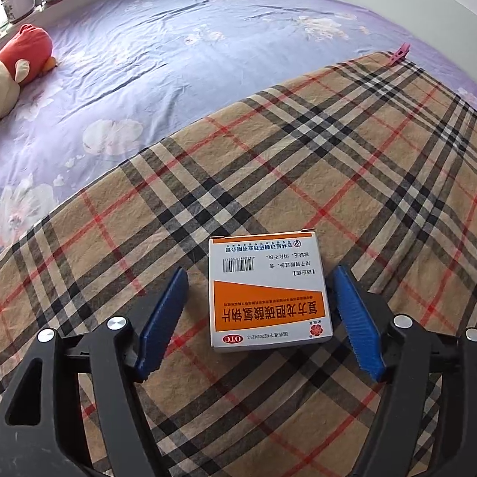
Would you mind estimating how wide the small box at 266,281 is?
Maybe 5.0cm.
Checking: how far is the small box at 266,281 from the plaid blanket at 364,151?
Roughly 11.6cm.
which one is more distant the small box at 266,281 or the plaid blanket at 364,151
The plaid blanket, it's more distant.
